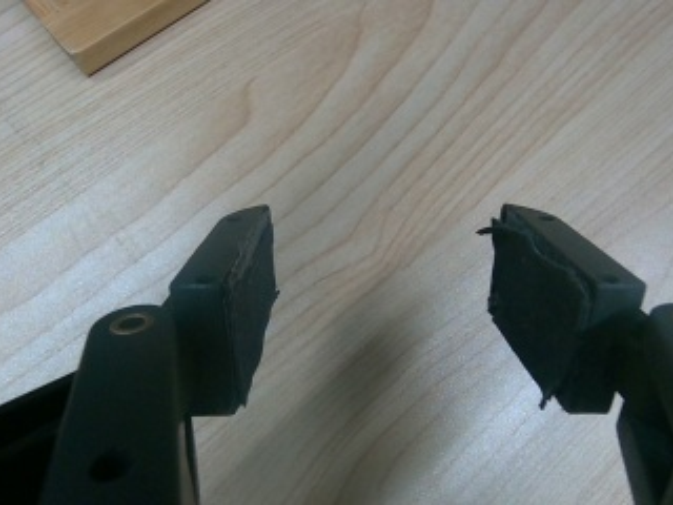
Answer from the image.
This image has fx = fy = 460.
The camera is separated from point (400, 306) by 13.8 cm.
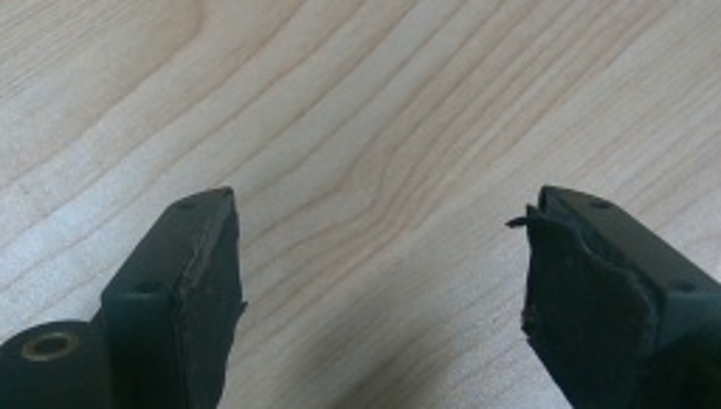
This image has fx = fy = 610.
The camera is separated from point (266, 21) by 15.6 cm.
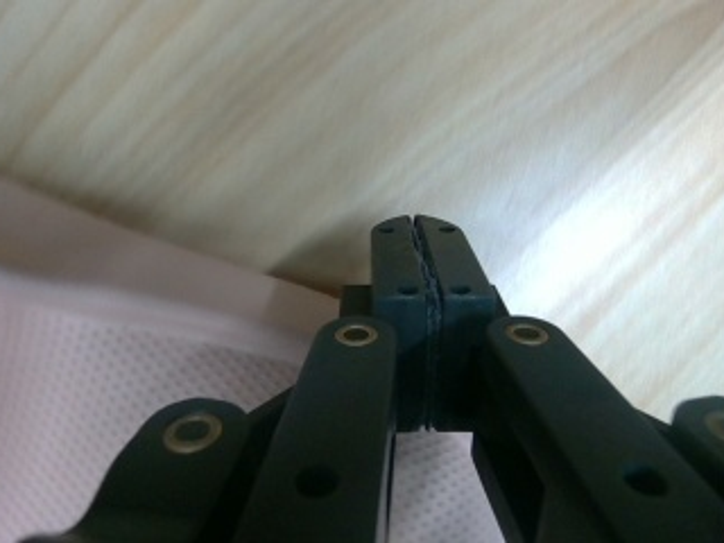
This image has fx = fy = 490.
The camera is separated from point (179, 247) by 11.5 cm.
